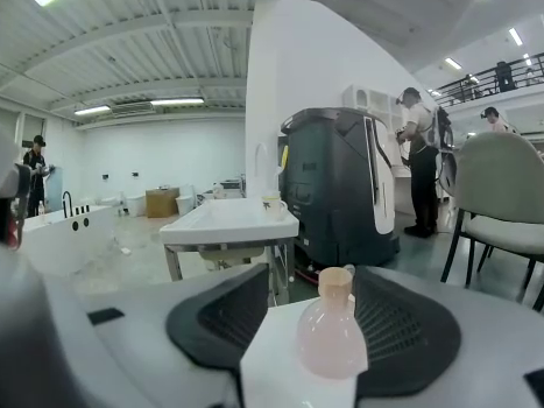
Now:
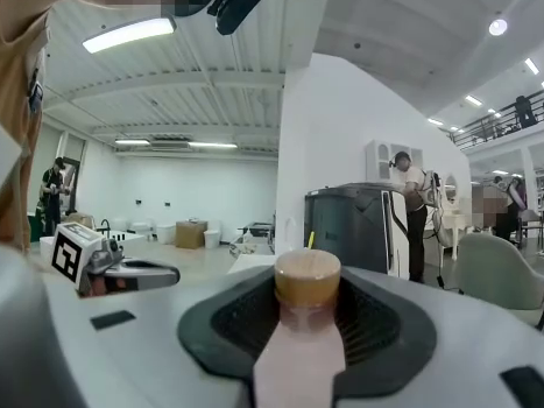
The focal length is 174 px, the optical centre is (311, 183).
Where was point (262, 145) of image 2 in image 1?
[231, 99]
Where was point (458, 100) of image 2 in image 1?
[437, 62]
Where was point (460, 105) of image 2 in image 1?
[439, 67]
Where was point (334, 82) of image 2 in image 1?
[310, 25]
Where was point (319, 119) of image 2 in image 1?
[293, 61]
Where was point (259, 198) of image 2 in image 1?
[229, 158]
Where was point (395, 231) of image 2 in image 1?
[380, 162]
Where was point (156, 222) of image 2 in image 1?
[125, 194]
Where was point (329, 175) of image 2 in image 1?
hidden
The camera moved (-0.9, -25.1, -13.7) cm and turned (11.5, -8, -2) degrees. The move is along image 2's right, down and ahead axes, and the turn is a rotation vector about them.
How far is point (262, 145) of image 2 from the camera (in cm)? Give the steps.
In image 1: (231, 99)
Lens distortion: too large to triangulate
Estimated depth ≈ 456.2 cm
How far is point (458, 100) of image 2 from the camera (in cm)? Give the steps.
In image 1: (437, 62)
Lens distortion: too large to triangulate
Estimated depth ≈ 484.9 cm
